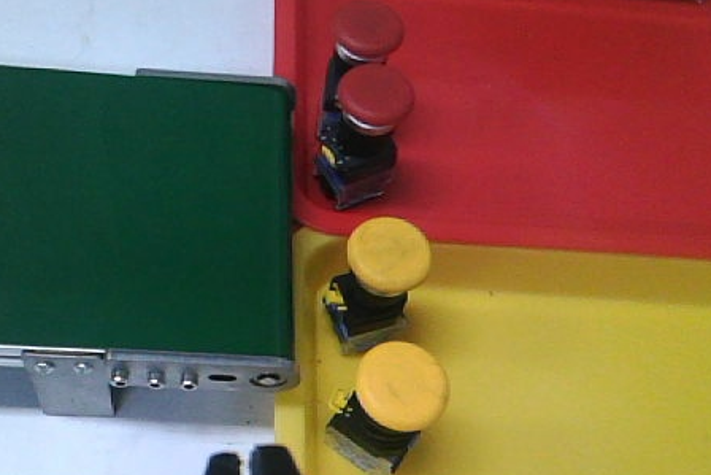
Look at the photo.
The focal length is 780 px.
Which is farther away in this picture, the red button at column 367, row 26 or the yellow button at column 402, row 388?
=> The red button is further.
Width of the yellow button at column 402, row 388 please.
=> About 3.6 cm, judging by the image.
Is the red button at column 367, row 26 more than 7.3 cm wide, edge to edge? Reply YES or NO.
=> NO
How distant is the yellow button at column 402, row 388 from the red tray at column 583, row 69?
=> Around 30.9 cm.
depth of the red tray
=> The red tray sits about 50.5 cm away.
